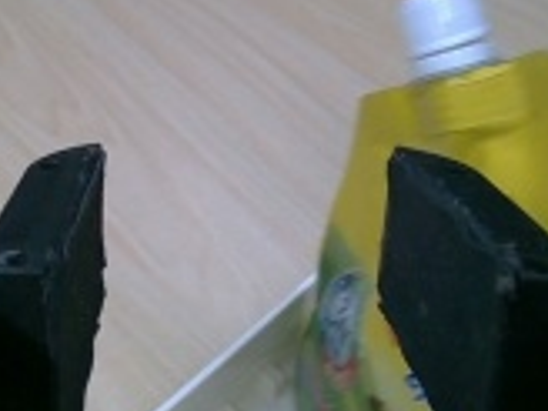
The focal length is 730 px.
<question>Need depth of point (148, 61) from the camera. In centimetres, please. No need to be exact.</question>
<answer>45 cm</answer>
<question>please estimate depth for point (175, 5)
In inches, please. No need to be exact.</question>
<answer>19 in</answer>
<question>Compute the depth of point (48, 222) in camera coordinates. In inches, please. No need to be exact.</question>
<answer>3 in</answer>
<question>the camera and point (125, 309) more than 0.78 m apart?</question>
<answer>no</answer>
